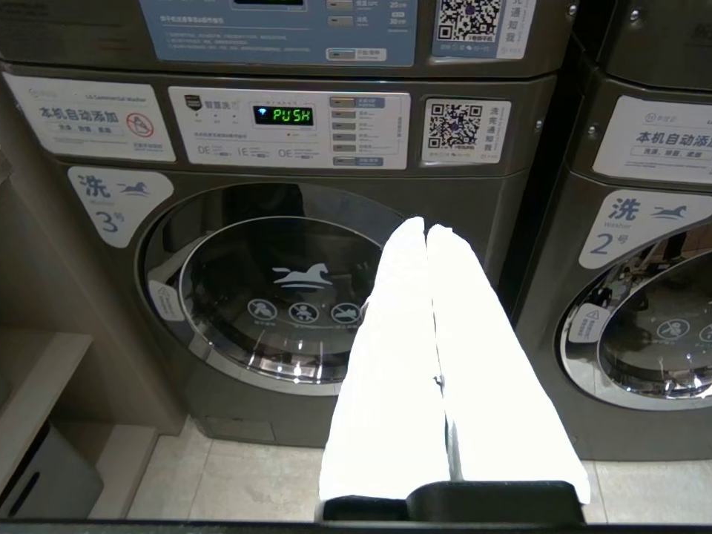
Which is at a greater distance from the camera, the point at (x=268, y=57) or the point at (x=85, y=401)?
The point at (x=85, y=401).
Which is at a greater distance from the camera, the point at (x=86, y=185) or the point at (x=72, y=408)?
The point at (x=72, y=408).
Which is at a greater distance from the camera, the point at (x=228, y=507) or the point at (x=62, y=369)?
The point at (x=228, y=507).
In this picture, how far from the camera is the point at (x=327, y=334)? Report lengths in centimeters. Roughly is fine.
92 centimetres.
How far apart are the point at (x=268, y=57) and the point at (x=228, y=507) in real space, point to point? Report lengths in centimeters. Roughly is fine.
105 centimetres.
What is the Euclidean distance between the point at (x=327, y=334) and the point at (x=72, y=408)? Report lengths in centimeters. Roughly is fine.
76 centimetres.
